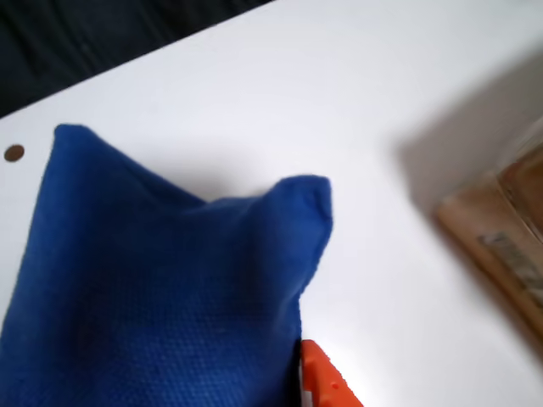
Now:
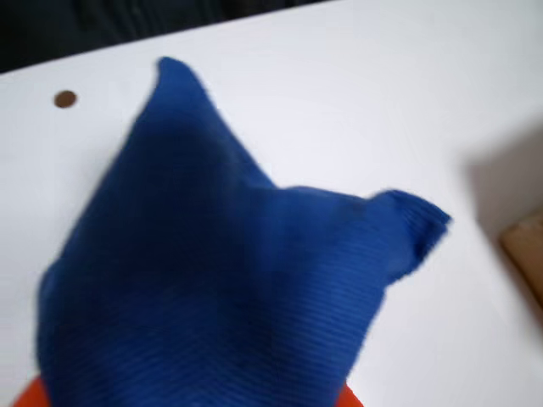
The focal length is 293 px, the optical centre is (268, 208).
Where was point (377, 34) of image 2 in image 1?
[301, 37]
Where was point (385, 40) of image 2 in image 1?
[309, 41]
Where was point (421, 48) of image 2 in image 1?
[344, 43]
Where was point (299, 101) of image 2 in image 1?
[232, 113]
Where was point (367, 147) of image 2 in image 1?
[301, 147]
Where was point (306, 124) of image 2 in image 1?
[241, 134]
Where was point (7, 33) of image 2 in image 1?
out of view
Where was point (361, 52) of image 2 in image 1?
[286, 58]
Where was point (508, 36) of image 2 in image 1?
[433, 13]
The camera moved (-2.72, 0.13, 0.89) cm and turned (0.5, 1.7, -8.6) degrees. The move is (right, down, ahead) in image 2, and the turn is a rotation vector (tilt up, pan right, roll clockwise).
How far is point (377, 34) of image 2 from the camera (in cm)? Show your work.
Match in image 1: (301, 37)
Lens distortion: small
Corrected for the turn = (301, 37) rotated by (-0.5, -1.7, 8.6) degrees = (317, 47)
Shift in x = 317 − 377 = -60 px
Pixels from centre = 317 − 268 = 49 px
Depth = (focal length × move right − pixels from centre × move ahead) / shift = (293 × (-2.72) − 49 × 0.89) / (-60) = (-796.96 − 43.61) / (-60) = -840.57 / (-60) = 14.0 cm
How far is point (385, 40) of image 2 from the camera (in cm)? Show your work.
Match in image 1: (309, 41)
Lens distortion: small
Corrected for the turn = (309, 41) rotated by (-0.5, -1.7, 8.6) degrees = (324, 52)
Shift in x = 324 − 385 = -61 px
Pixels from centre = 324 − 268 = 56 px
Depth = (focal length × move right − pixels from centre × move ahead) / shift = (293 × (-2.72) − 56 × 0.89) / (-61) = (-796.96 − 49.84) / (-61) = -846.8 / (-61) = 13.9 cm
